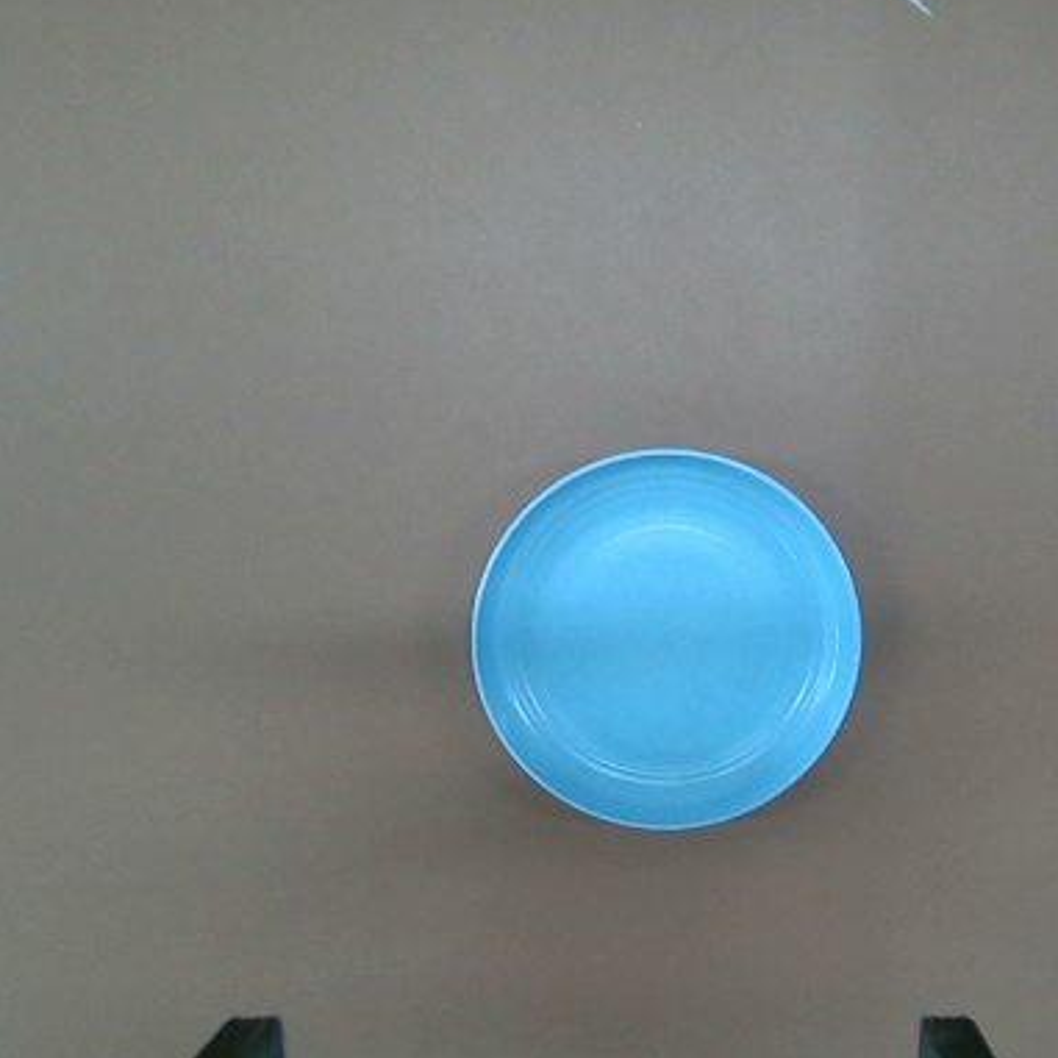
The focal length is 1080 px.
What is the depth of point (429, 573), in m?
0.564
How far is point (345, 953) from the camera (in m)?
0.605
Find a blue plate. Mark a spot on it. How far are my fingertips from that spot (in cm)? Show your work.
Where the fingertips would meet: pixel (604, 1041), depth ≈ 16.4 cm
Blue plate: pixel (667, 615), depth ≈ 56.3 cm
Forward = object depth − fingertip depth = 56.3 − 16.4 = 39.9 cm
Right of the fingertips ≈ 0.8 cm
Down from the fingertips ≈ -7.2 cm
Distance = √(forward² + right² + down²) = √(39.9² + 0.8² + (-7.2)²) = 40.6 cm
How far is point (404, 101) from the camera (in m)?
0.518
